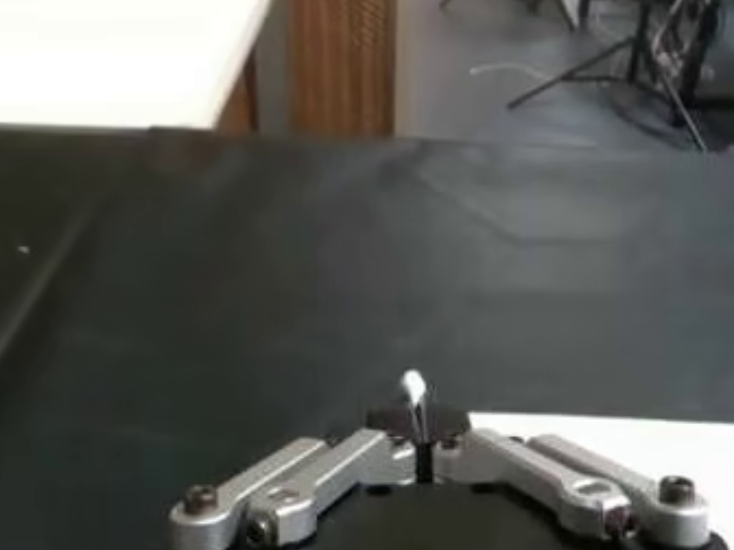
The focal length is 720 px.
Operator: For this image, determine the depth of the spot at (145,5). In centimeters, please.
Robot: The camera is separated from the spot at (145,5) by 58.1 centimeters.
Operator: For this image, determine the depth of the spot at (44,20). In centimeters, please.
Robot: The camera is separated from the spot at (44,20) by 54.7 centimeters.
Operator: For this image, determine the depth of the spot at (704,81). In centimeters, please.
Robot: The camera is separated from the spot at (704,81) by 243.6 centimeters.
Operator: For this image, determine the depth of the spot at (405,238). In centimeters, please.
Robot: The camera is separated from the spot at (405,238) by 31.9 centimeters.
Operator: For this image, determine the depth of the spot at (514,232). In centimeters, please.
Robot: The camera is separated from the spot at (514,232) by 32.3 centimeters.
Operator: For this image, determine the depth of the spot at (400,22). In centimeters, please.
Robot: The camera is separated from the spot at (400,22) by 79.6 centimeters.
